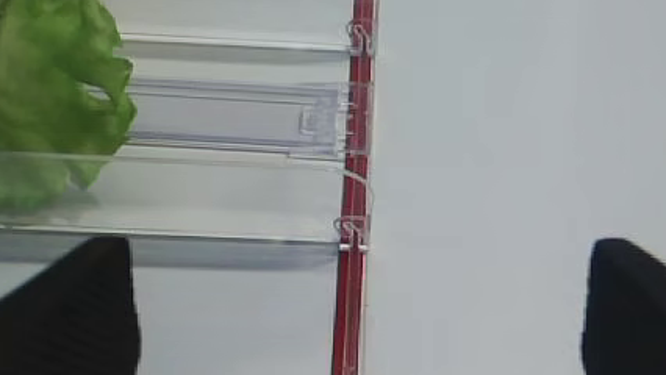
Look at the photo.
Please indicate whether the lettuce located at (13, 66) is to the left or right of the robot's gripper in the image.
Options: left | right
left
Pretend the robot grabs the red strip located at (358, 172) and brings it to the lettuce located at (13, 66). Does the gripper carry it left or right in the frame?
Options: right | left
left
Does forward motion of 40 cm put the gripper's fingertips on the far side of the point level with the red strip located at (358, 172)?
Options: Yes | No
Yes
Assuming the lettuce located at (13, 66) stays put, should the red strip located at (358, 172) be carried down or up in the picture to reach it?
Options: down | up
up
